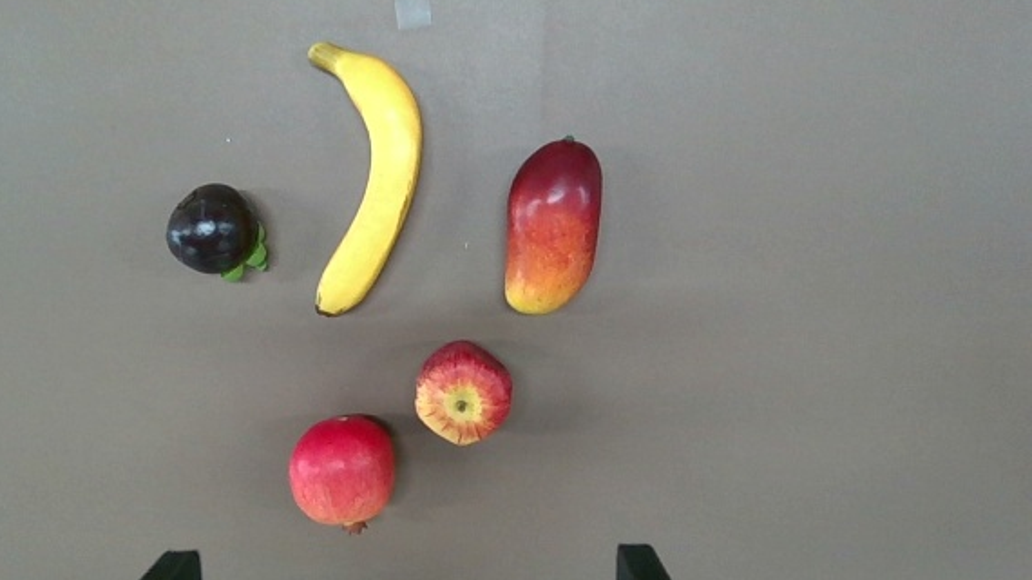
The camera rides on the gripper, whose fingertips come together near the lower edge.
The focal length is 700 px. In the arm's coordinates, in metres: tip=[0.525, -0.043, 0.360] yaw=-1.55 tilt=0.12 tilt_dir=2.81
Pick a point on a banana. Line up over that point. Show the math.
Banana: at (382, 98)
Spot straight below the gripper: (465, 281)
Offset right in the image ≈ -0.052 m
Offset up in the image ≈ 0.130 m
Image right, in the arm's axes = (cos(yaw), sin(yaw)) = (cos(-1.55), sin(-1.55)) = (0.021, -1.000)
Image up, in the arm's axes = (-sin(yaw), cos(yaw)) = (1.000, 0.021)
Move = offset right × image right + offset up × image up = -0.052 × (0.021, -1.000) + 0.130 × (1.000, 0.021) = (0.129, 0.055) m
New position = tip + move = (0.525, -0.043) + (0.129, 0.055) = (0.654, 0.012) m
Distance to move = √(0.129² + 0.055²) = 0.140 m
Lined up before the move (within 0.02 m)? 0.140 ≥ 0.02, so no
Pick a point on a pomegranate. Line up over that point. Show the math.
Pomegranate: at (341, 470)
Spot straight below the gripper: (465, 281)
Offset right in the image ≈ -0.085 m
Offset up in the image ≈ -0.118 m
Image right, in the arm's axes = (cos(yaw), sin(yaw)) = (cos(-1.55), sin(-1.55)) = (0.021, -1.000)
Image up, in the arm's axes = (-sin(yaw), cos(yaw)) = (1.000, 0.021)
Move = offset right × image right + offset up × image up = -0.085 × (0.021, -1.000) + (-0.118) × (1.000, 0.021) = (-0.120, 0.083) m
New position = tip + move = (0.525, -0.043) + (-0.120, 0.083) = (0.405, 0.040) m
Distance to move = √((-0.120)² + 0.083²) = 0.146 m
Lined up before the move (within 0.02 m)? 0.146 ≥ 0.02, so no
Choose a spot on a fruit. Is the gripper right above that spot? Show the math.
Fruit: at (554, 194)
Spot straight below the gripper: (465, 281)
Offset right in the image ≈ 0.060 m
Offset up in the image ≈ 0.067 m
Image right, in the arm's axes = (cos(yaw), sin(yaw)) = (cos(-1.55), sin(-1.55)) = (0.021, -1.000)
Image up, in the arm's axes = (-sin(yaw), cos(yaw)) = (1.000, 0.021)
Move = offset right × image right + offset up × image up = 0.060 × (0.021, -1.000) + 0.067 × (1.000, 0.021) = (0.068, -0.059) m
New position = tip + move = (0.525, -0.043) + (0.068, -0.059) = (0.593, -0.102) m
Distance to move = √(0.068² + (-0.059)²) = 0.090 m
Lined up (within 0.02 m)? 0.090 ≥ 0.02, so no
